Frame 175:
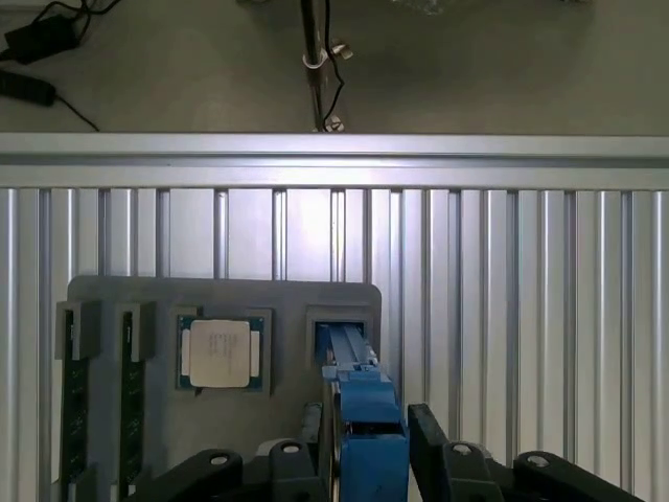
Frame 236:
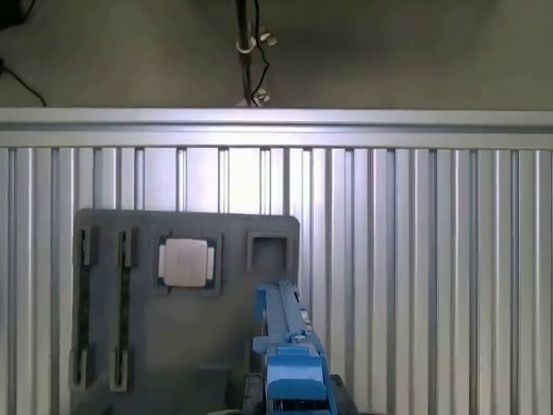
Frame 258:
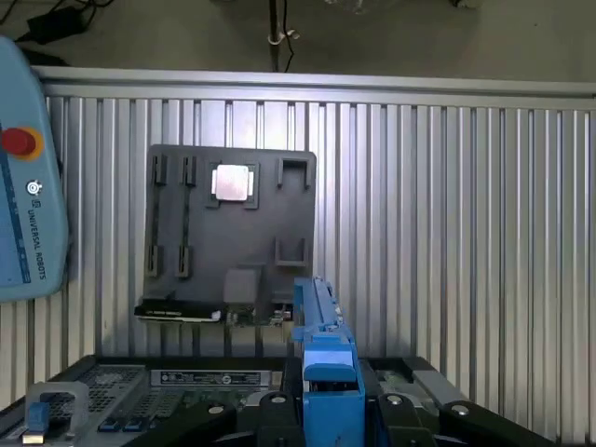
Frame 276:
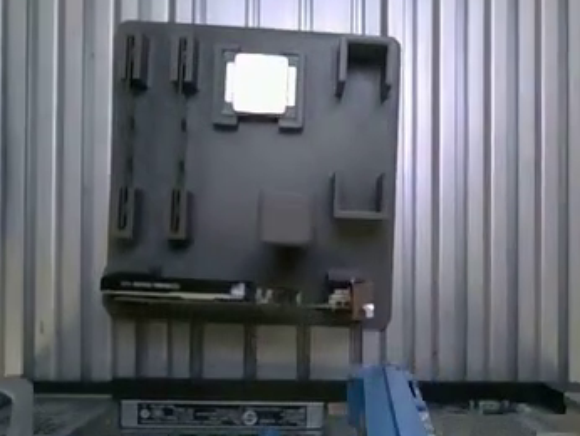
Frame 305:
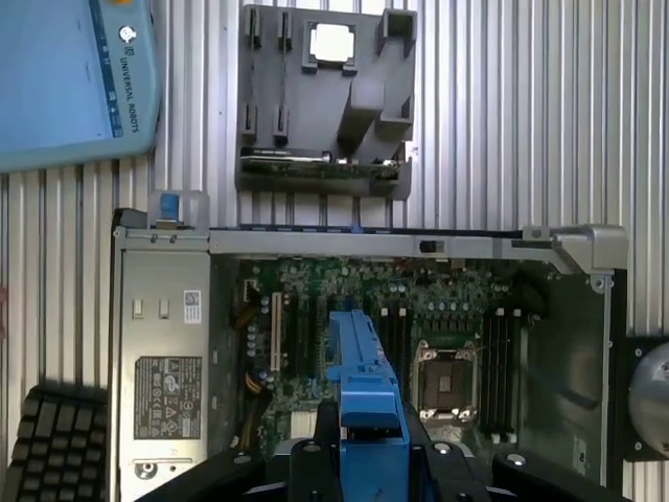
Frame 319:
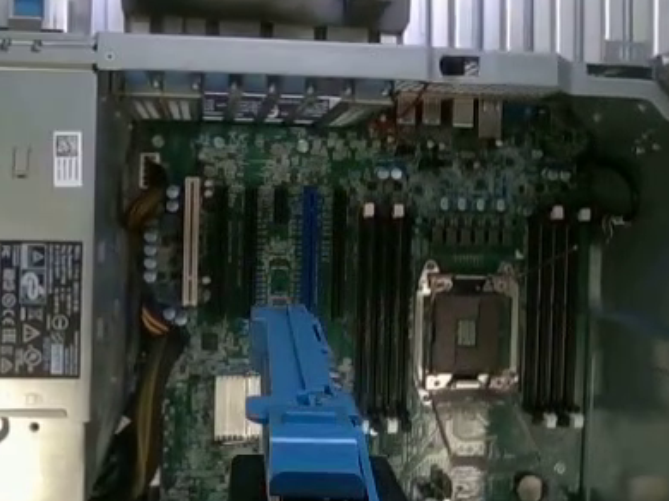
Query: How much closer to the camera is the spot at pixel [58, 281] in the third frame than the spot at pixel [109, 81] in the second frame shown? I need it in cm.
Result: 81.0 centimeters.
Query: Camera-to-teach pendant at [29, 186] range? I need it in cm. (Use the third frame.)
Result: 40.6 centimeters.
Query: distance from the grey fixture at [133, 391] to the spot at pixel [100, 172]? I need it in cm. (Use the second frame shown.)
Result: 20.3 centimeters.
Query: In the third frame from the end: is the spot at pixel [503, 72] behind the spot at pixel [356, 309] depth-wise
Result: Yes.
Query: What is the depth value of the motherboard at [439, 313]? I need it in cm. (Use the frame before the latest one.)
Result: 48.4 centimeters.
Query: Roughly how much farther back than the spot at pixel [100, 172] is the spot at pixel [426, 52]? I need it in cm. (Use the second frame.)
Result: 89.3 centimeters.
